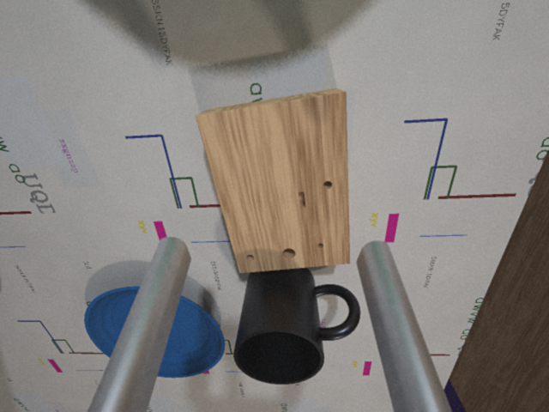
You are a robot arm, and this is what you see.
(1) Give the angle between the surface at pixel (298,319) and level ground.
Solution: 90 degrees.
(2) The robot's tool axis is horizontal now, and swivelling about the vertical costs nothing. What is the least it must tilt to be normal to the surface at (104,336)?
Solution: 51 degrees.
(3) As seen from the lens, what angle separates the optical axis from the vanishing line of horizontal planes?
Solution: 62 degrees.
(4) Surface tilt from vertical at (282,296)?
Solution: 0 degrees.
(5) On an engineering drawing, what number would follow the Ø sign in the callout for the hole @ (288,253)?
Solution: 1 cm.
